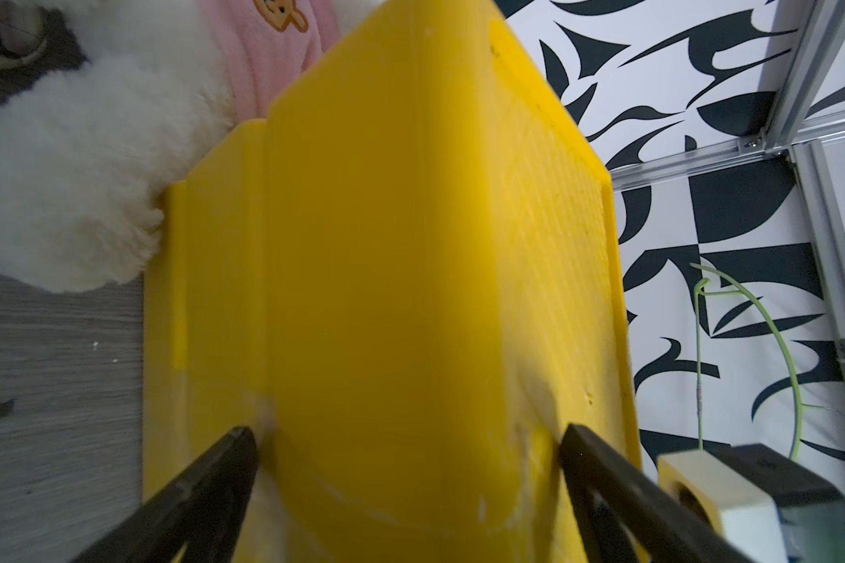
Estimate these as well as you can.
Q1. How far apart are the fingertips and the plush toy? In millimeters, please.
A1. ~162 mm

